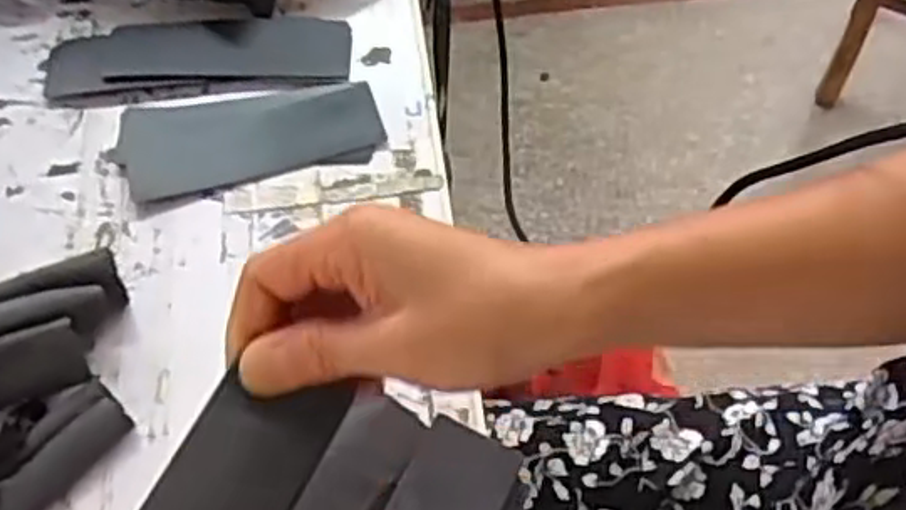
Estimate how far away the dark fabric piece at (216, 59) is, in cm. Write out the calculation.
Edges: (46, 68), (351, 45)
True size ≈ 18.9 cm
Apparent size = √((351 − 46)² + (68 − 45)²) = 306 px
Focal length ≈ 990 px
Distance from the camera = focal length × true size ÷ apparent size = 990 × 18.9 ÷ 306 = 61.1 cm
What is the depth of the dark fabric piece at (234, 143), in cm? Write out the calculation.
Edges: (115, 158), (384, 129)
True size ≈ 16.0 cm
Apparent size = √((384 − 115)² + (158 − 129)²) = 271 px
Distance from the camera = focal length × true size ÷ apparent size = 990 × 16.0 ÷ 271 = 58.5 cm
